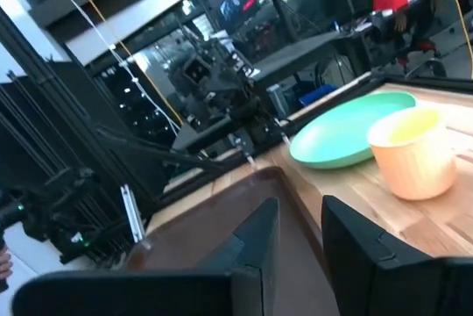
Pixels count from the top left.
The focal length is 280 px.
(1) Is 400mm more than the distance from the fingertips to the cup @ column 398, row 152? Write 1 for yes and 0 for no.
Solution: 1
